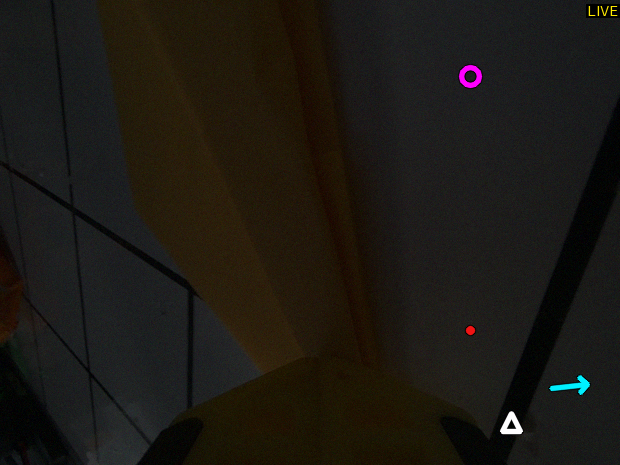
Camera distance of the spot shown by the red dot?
Somewhere near 7.2 centimetres.

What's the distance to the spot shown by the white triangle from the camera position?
7.1 centimetres from the camera.

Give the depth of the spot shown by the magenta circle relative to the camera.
6.3 centimetres from the camera.

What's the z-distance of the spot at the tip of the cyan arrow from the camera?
Roughly 6.1 centimetres from the viewpoint.

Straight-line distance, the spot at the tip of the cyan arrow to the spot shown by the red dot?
I'd say 1.9 centimetres.

